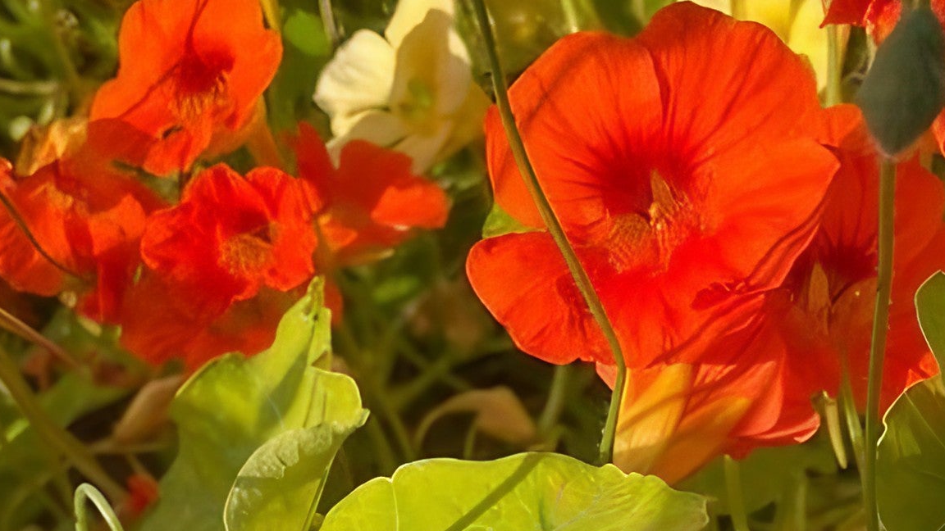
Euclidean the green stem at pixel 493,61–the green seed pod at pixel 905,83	2in
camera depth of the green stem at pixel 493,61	10in
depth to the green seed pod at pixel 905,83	9in
